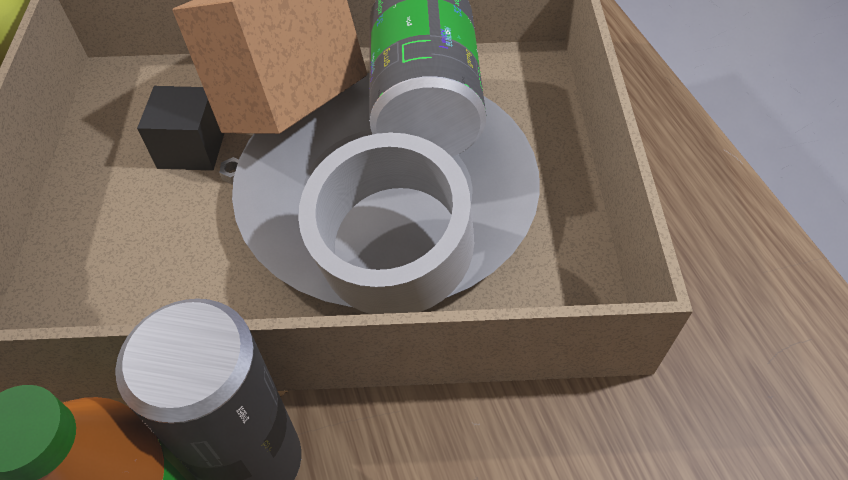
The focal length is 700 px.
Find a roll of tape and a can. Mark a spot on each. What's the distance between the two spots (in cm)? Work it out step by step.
Roll of tape: at (369, 176), depth: about 42.4 cm
Can: at (426, 72), depth: about 41.8 cm
Difference across the image: about 7.0 cm
Depth difference = 42.4 - 41.8 = 0.6 cm
Distance = sqrt(difference across the image^2 + depth difference^2) = sqrt(7.0^2 + 0.6^2) = 7.0 cm
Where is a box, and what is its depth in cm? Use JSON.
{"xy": [270, 58], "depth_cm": 43.1}
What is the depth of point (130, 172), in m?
0.497
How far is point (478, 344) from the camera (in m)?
0.367
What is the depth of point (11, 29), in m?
0.520
